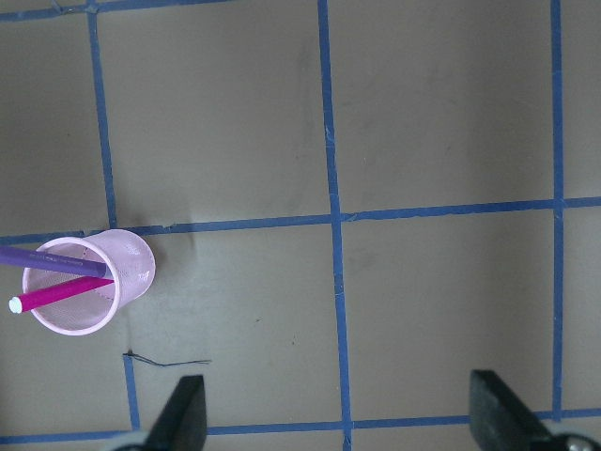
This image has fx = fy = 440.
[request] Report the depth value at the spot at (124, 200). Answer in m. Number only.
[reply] 0.483
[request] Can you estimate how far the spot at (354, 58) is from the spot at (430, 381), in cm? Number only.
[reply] 36.6
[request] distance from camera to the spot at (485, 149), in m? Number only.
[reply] 0.465
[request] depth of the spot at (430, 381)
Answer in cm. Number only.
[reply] 49.5
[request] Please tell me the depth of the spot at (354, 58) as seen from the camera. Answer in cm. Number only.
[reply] 45.9
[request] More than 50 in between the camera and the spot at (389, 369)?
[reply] no
